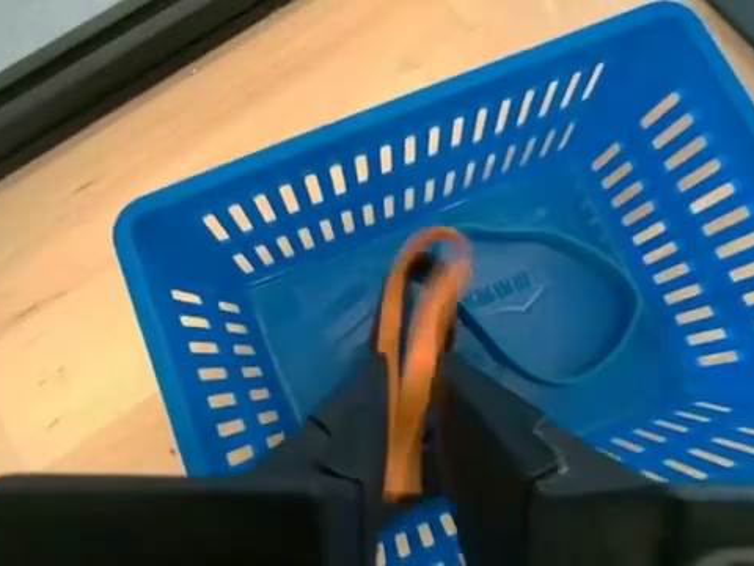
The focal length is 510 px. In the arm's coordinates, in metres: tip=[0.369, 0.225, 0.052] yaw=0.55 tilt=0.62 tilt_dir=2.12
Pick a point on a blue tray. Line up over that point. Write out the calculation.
Blue tray: pixel (662, 297)
Where the gripper would land: (394, 394)
Offset right in the image ~ 0.085 m
Offset up in the image ~ 0.029 m
Image right, in the arm's axes = (cos(yaw), sin(yaw)) = (cos(0.55), sin(0.55)) = (0.853, 0.523)
Image up, in the arm's axes = (-sin(yaw), cos(yaw)) = (-0.523, 0.853)
Move = offset right * image right + offset up * image up = 0.085 * (0.853, 0.523) + 0.029 * (-0.523, 0.853) = (0.057, 0.069) m
New position = tip + move = (0.369, 0.225) + (0.057, 0.069) = (0.426, 0.294) m
Length of the move = sqrt(0.057**2 + 0.069**2) = 0.089 m
Already lined up (within 0.02 m)? 0.089 >= 0.02, so no
